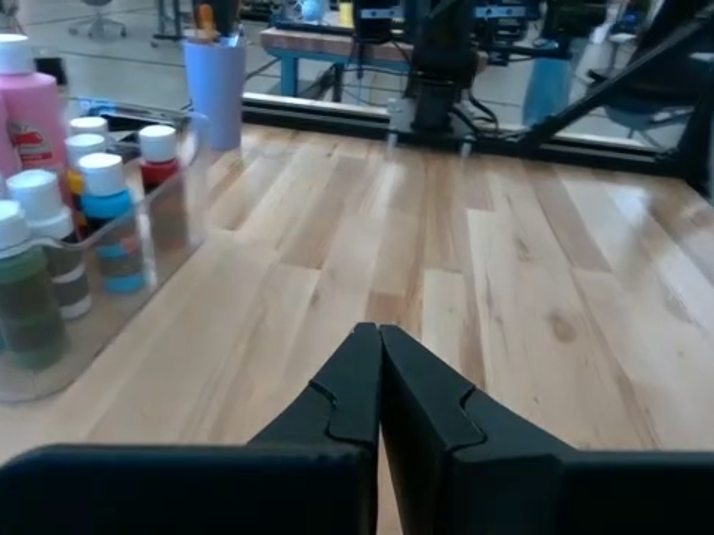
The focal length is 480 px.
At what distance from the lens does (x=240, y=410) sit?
28.0 cm

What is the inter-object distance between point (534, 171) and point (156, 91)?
12.315 ft

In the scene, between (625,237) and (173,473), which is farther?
(625,237)

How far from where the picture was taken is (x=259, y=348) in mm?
326

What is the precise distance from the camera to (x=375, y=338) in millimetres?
96

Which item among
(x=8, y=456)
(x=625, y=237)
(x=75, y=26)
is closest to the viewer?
(x=8, y=456)

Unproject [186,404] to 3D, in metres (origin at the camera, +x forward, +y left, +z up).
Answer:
(0.279, 0.101, -0.081)

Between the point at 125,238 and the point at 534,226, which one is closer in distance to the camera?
the point at 125,238

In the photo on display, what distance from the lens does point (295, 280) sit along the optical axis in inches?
15.75

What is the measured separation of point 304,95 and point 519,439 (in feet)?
6.645

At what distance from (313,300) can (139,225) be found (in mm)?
139

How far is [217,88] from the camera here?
1.938 feet

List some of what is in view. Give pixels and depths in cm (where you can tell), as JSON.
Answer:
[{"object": "tiny white-capped bottles", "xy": [11, 275], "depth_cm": 24.9}, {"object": "clear plastic bin", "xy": [92, 341]}]

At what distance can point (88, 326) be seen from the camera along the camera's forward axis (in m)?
0.319

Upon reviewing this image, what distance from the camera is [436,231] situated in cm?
49.9

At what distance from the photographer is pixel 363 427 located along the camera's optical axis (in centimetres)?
6.3

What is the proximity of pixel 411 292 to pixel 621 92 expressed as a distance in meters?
0.480

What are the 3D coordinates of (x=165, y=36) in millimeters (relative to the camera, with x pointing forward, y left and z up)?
(5175, 2099, 2539)
